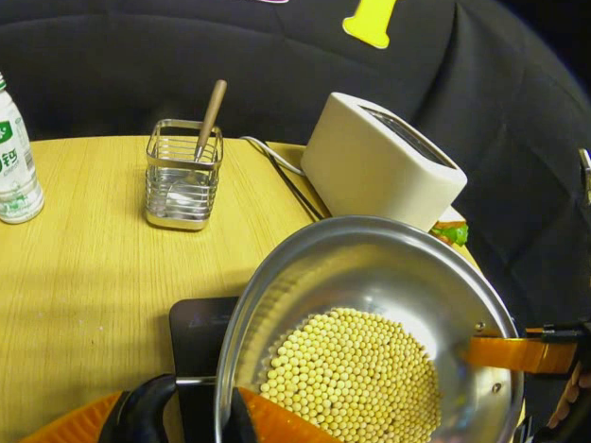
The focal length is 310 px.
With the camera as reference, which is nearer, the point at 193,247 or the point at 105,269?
the point at 105,269

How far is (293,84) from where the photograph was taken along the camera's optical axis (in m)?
0.592

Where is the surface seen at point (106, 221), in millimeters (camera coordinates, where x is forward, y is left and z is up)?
(292, 210, 5)

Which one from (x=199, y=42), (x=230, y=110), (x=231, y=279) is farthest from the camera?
(x=230, y=110)

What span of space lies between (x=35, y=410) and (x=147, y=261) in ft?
0.644

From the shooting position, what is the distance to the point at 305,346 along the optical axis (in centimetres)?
20.9

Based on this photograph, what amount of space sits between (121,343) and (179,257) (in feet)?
0.393

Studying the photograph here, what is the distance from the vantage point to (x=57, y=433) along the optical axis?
55 mm

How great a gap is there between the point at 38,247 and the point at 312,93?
0.621 metres

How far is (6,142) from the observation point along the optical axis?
0.178 m

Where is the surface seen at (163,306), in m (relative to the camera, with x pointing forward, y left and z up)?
(0.240, 0.115, -0.086)

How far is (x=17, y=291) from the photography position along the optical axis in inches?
7.21

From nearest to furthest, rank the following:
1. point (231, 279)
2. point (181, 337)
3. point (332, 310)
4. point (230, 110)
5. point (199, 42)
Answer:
1. point (181, 337)
2. point (332, 310)
3. point (231, 279)
4. point (199, 42)
5. point (230, 110)

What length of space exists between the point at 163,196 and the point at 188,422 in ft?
0.800

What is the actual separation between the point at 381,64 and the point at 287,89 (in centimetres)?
28.1

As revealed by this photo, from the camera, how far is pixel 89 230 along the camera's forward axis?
0.897 ft

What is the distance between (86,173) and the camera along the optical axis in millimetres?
345

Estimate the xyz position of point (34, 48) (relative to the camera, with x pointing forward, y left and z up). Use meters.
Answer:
(0.290, 0.374, 0.367)

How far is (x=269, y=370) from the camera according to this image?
181mm

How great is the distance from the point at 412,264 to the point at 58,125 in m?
0.607

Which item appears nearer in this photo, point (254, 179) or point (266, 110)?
point (254, 179)

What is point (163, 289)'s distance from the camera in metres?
0.254

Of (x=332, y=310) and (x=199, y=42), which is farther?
(x=199, y=42)
